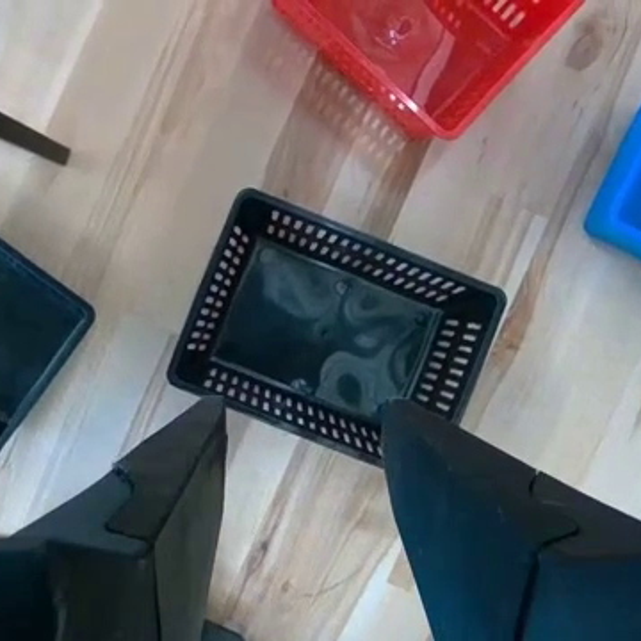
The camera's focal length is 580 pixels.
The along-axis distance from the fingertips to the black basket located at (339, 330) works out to 0.246m.
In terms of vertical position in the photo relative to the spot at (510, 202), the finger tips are further down.
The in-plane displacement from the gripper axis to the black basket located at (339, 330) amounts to 0.038m right and 0.072m down.
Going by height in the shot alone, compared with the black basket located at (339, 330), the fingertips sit lower.
